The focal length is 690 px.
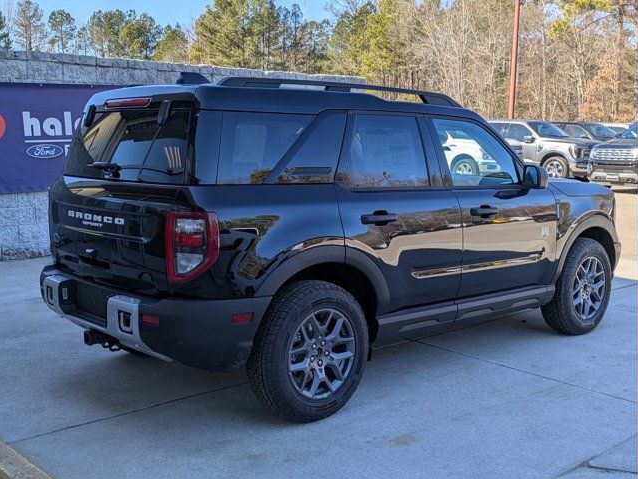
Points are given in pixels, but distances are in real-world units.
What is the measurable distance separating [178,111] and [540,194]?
3.02 meters

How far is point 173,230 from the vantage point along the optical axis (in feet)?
11.8

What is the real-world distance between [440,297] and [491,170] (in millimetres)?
1149

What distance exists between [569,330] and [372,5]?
41.8 meters

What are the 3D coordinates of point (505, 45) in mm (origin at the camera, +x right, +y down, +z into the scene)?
(10429, -10849, 38446)

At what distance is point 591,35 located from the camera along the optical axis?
42.2 feet

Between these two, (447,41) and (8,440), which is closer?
(8,440)

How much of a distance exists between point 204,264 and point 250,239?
0.29 meters

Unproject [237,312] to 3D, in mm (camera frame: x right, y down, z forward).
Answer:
(-441, 395, 3716)

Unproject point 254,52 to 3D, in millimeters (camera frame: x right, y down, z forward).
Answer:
(-4262, -12353, 45415)

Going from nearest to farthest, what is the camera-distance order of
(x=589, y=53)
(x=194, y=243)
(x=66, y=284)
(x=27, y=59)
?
1. (x=194, y=243)
2. (x=66, y=284)
3. (x=27, y=59)
4. (x=589, y=53)

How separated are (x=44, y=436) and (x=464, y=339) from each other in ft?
11.3

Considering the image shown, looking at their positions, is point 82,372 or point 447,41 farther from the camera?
point 447,41

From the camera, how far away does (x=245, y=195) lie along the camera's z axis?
12.5 feet

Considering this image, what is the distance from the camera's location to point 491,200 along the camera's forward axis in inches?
200

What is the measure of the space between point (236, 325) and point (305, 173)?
1.03 meters

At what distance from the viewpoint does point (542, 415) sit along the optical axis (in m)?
4.22

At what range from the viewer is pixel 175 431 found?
13.3ft

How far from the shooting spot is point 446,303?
15.9ft

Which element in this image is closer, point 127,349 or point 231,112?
point 231,112

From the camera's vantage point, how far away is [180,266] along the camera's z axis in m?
3.63

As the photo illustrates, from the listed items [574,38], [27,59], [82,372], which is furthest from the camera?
[574,38]

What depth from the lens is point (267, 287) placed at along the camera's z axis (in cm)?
381
